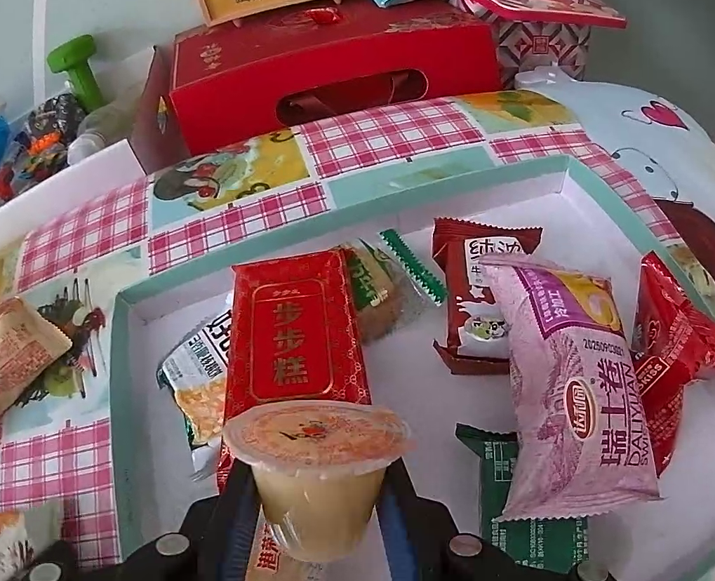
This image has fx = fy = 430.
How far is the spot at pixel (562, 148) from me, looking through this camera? 11.3 in
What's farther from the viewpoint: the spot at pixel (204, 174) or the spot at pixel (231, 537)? the spot at pixel (204, 174)
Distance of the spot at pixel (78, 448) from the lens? 7.5 in
